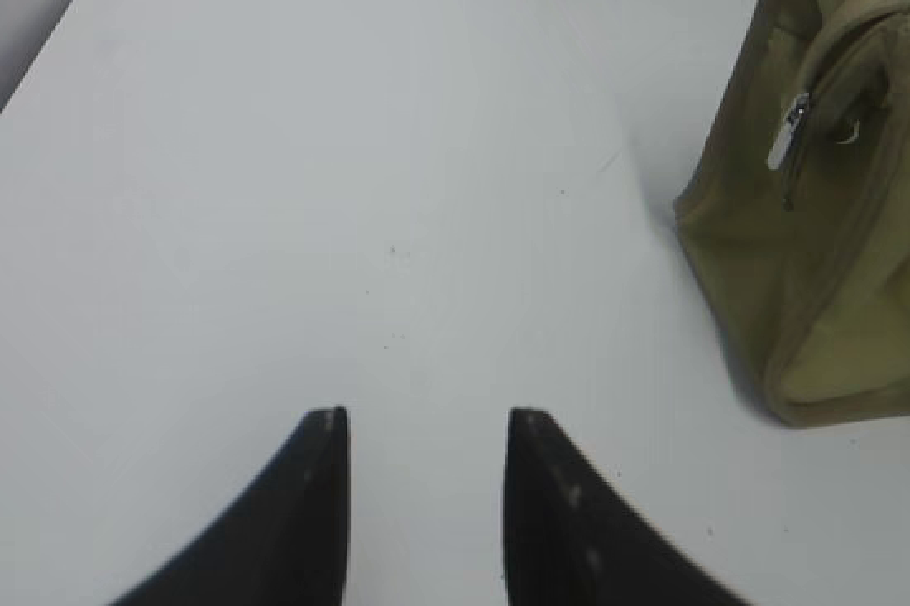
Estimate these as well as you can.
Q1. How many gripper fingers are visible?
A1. Two

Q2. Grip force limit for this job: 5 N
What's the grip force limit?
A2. 5 N

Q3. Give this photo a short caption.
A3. Olive fabric item on white surface

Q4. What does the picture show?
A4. Two dark gripper fingers point over a mostly empty white surface with small specks, and an olive-green fabric item with a zipper sits at the right edge.

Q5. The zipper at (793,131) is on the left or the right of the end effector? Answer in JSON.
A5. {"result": "right"}

